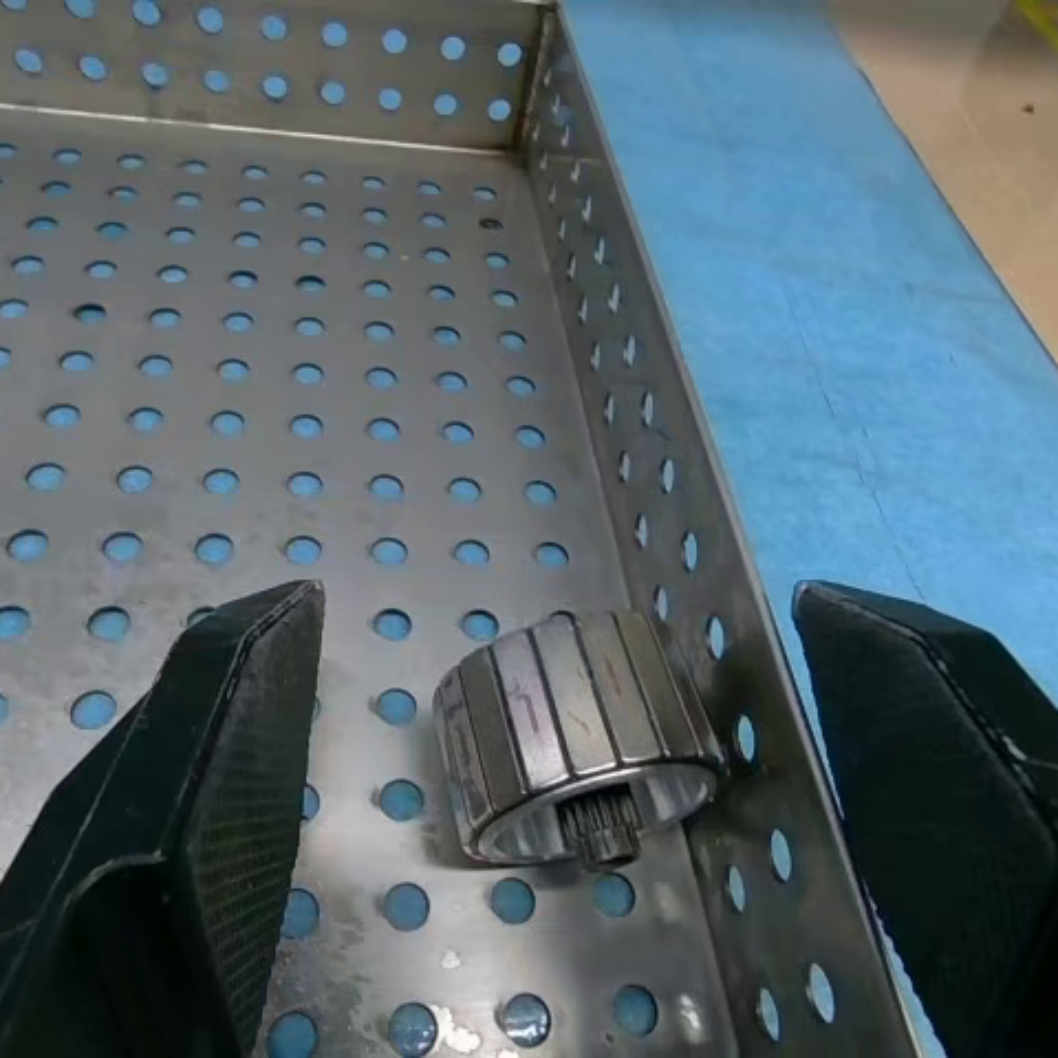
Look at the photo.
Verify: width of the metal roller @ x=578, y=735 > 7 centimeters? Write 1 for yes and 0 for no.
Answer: 0
